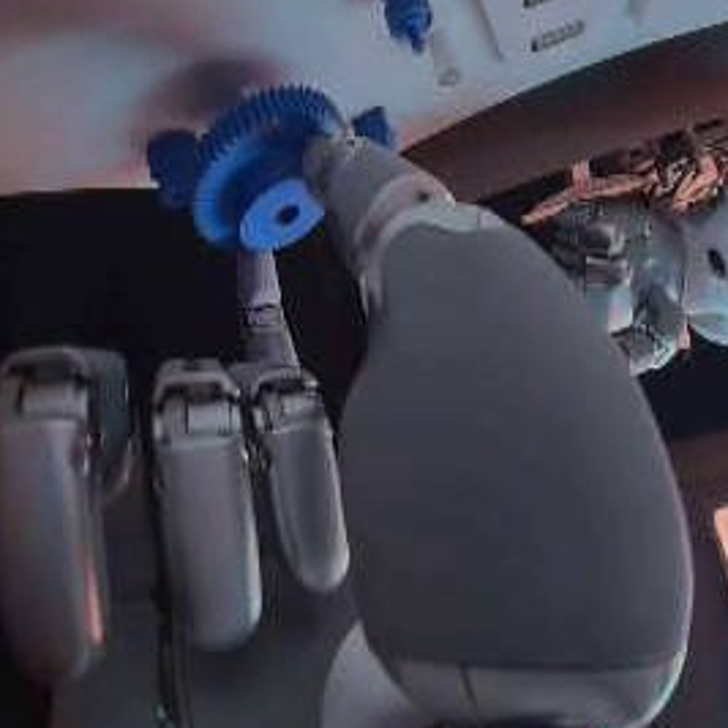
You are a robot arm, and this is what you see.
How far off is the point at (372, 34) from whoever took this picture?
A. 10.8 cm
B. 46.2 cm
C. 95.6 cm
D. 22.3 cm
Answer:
A. 10.8 cm
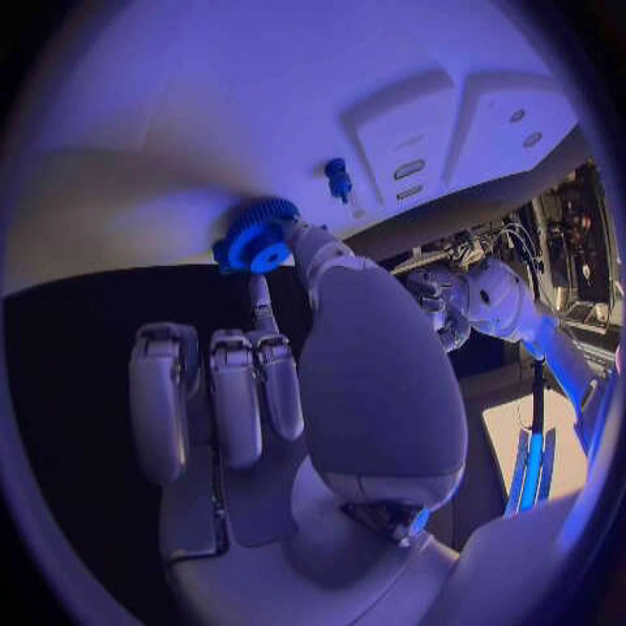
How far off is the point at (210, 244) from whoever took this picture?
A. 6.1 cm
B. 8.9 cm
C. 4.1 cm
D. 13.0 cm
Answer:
D. 13.0 cm
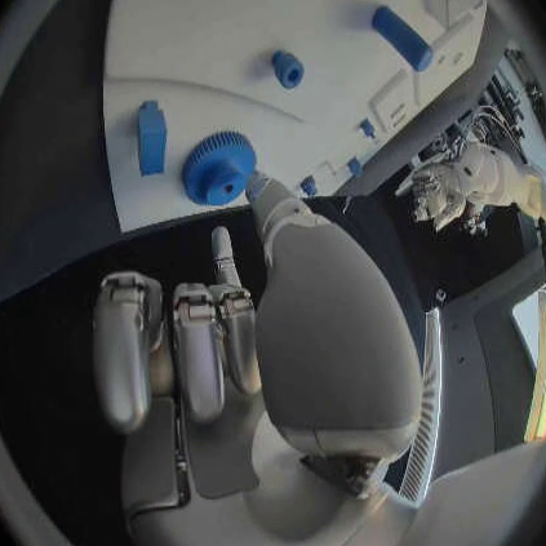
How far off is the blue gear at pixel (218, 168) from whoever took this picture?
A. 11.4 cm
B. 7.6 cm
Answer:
A. 11.4 cm
